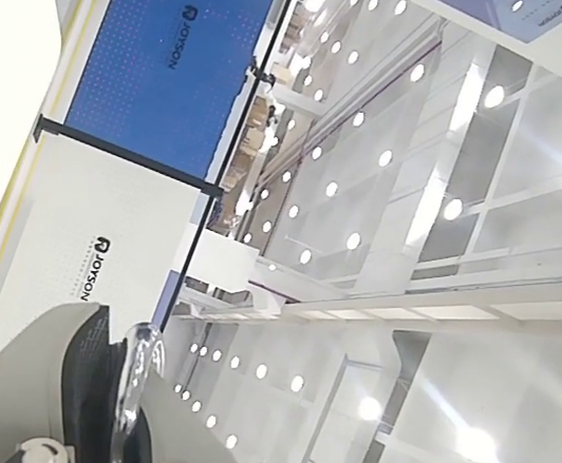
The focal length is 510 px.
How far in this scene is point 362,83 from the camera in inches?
229.66

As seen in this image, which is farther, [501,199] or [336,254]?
[336,254]

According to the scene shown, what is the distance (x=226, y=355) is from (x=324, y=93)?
3.272 m

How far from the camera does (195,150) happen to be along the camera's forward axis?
3.261 meters

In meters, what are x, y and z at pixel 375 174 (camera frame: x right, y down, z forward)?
(0.910, -0.537, 5.905)

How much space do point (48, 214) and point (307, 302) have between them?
349.2 centimetres

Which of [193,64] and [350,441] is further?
[350,441]

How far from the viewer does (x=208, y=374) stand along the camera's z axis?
6.686m

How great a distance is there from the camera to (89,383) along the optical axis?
103 millimetres

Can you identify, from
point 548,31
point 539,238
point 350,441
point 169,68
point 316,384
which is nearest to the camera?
point 169,68

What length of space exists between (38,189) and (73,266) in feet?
1.682

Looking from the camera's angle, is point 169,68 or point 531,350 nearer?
point 169,68

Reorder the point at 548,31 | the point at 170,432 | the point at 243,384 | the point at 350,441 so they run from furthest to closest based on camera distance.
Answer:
the point at 243,384 > the point at 350,441 > the point at 548,31 > the point at 170,432

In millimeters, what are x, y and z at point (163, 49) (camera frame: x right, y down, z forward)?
(-706, -1096, 3282)

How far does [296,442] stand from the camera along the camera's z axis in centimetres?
552.9

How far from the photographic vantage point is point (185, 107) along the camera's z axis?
10.748 feet

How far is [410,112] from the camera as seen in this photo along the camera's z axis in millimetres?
5651

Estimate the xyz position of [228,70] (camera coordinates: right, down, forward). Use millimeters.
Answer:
(-328, -961, 3385)

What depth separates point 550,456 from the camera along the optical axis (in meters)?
4.154

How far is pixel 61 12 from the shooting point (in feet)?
9.200

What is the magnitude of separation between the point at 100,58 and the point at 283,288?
3289 millimetres

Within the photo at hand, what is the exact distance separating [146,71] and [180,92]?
239mm
